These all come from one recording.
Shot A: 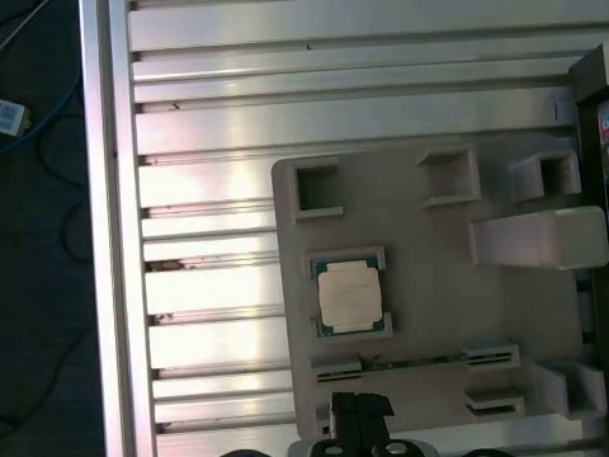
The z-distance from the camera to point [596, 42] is 37.7 cm.
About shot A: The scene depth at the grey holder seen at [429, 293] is 36.7 cm.
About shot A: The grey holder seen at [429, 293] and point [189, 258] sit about 17.9 cm from each other.
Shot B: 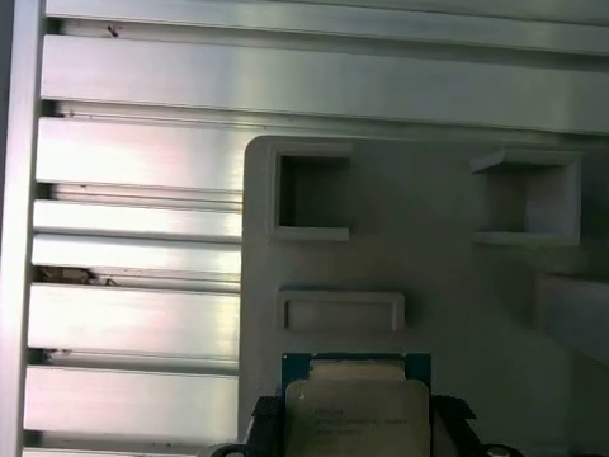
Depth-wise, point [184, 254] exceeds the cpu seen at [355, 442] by 9.6 cm.
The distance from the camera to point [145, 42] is 24.2 cm.
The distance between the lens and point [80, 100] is 24.4 cm.
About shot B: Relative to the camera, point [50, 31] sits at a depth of 24.6 cm.
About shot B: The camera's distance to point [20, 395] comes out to 24.6 cm.
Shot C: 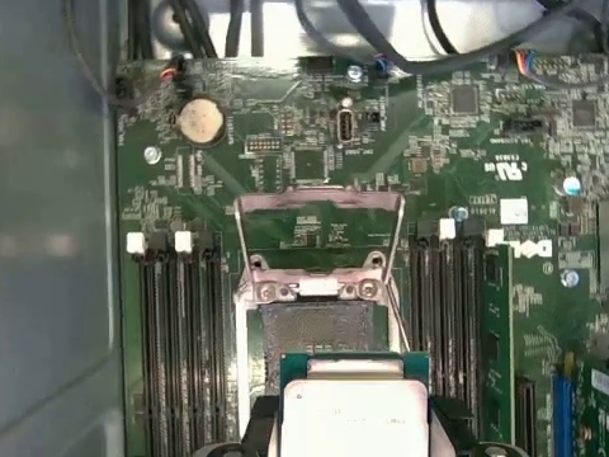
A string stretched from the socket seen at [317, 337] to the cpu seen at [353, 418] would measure 8.9 cm.
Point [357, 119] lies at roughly 23.4 cm from the camera.
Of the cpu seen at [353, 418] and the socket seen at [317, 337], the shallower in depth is the cpu.
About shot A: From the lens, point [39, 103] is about 120.8 cm away.
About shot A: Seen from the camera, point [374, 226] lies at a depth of 36.8 cm.
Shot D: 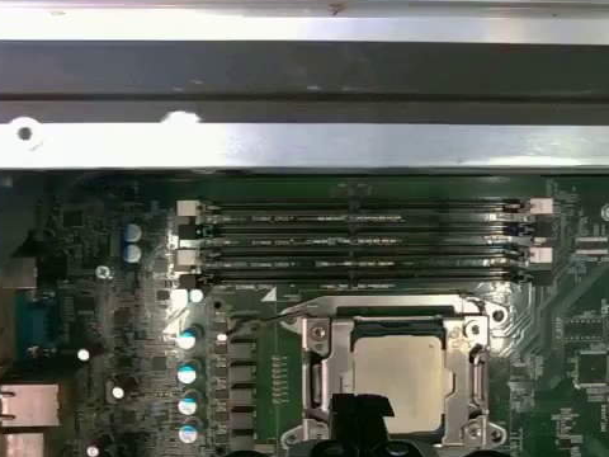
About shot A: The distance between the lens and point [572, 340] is 36.5 cm.
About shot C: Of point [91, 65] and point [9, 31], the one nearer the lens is point [9, 31].
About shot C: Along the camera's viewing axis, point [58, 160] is 18.9 cm out.
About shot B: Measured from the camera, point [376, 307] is 22.6 cm away.
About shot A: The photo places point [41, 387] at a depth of 118.7 cm.
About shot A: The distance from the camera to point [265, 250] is 37.6 cm.
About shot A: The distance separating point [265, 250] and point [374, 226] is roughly 8.3 cm.
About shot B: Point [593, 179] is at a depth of 23.6 cm.
